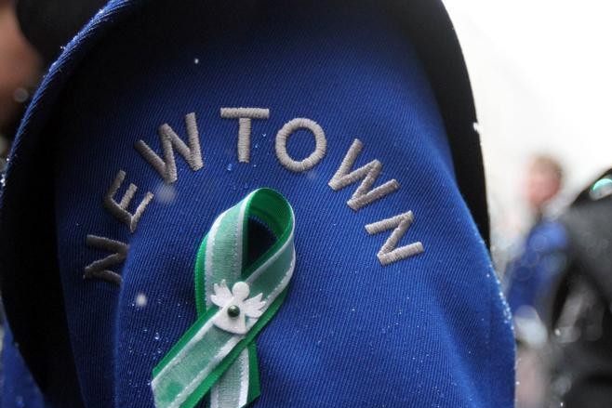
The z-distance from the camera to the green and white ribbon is 42.4 centimetres.
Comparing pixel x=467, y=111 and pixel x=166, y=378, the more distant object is pixel x=467, y=111.
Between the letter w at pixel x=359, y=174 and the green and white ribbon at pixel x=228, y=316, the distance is 6.5 centimetres.
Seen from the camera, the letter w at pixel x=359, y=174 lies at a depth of 45.1 centimetres.
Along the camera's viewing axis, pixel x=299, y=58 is 46.4 centimetres out.
